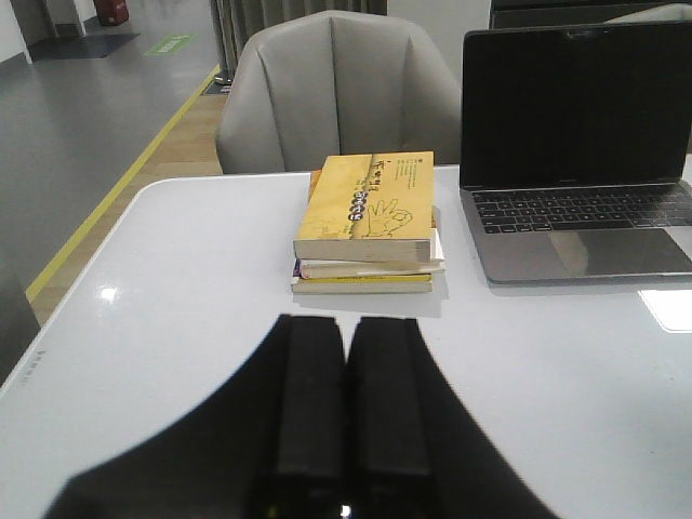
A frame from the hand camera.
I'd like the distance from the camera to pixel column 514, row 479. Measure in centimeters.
6.7 cm

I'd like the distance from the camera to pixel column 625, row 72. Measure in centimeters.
67.5 cm

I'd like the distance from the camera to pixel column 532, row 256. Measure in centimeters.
60.2 cm

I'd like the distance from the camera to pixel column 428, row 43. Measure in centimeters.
103.7 cm

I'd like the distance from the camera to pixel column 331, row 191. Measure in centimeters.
64.5 cm

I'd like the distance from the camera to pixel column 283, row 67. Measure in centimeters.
102.1 cm

